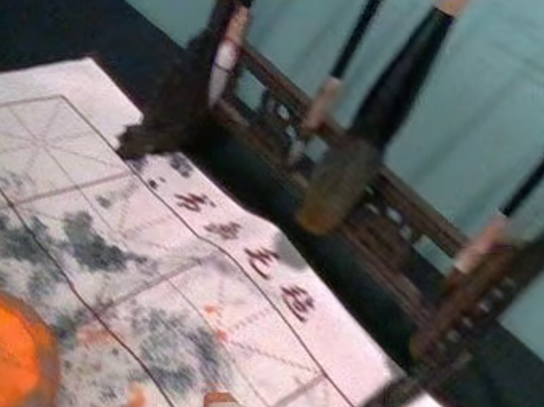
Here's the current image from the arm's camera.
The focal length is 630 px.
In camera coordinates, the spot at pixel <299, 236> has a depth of 45.5 cm.
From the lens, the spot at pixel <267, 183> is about 49.6 cm away.
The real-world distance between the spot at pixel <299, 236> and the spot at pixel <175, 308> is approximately 12.6 cm.
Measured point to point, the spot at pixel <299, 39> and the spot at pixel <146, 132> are 16.4 cm apart.
